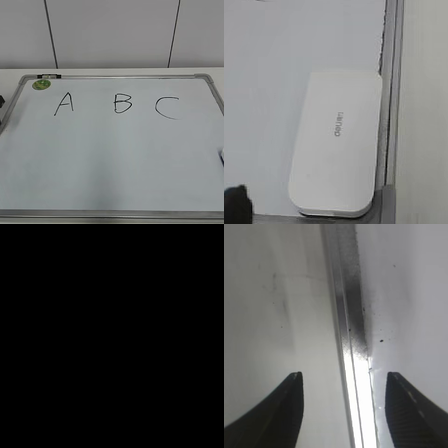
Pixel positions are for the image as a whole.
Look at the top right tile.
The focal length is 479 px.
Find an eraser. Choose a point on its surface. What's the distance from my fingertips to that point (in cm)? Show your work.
Where the fingertips would meet: at (372, 218), depth: about 12.1 cm
Eraser: at (336, 142), depth: about 37.8 cm
Forward = object depth - fingertip depth = 37.8 - 12.1 = 25.7 cm
Right of the fingertips: about -3.0 cm
Down from the fingertips: about -0.6 cm
Distance = sqrt(forward^2 + right^2 + down^2) = sqrt(25.7^2 + (-3.0)^2 + (-0.6)^2) = 25.9 cm
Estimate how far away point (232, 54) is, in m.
0.46
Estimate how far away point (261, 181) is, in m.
0.37
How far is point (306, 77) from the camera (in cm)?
43.6
